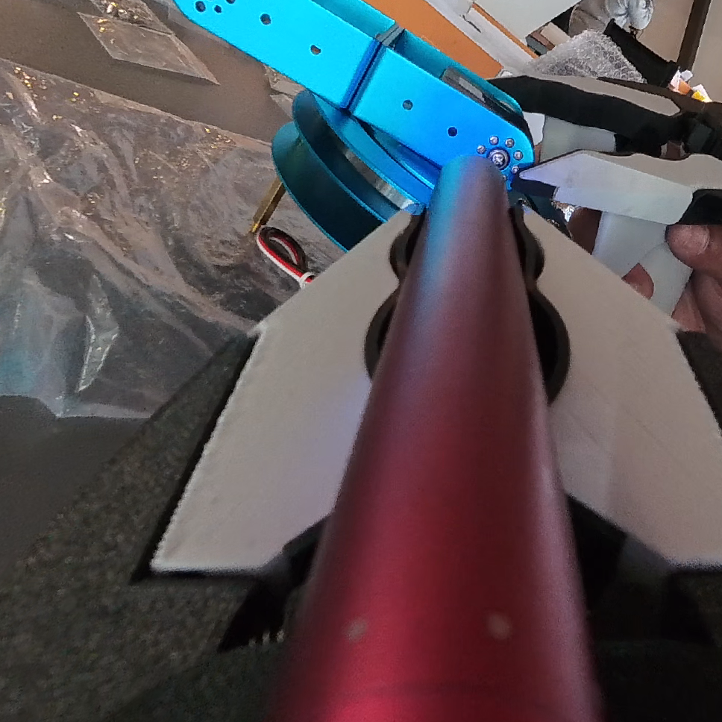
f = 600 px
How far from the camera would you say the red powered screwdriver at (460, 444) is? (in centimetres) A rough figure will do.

6 centimetres

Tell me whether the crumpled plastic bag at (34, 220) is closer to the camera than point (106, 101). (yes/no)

yes

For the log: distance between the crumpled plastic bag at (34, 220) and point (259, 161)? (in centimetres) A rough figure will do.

12 centimetres

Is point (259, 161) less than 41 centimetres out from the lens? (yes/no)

yes

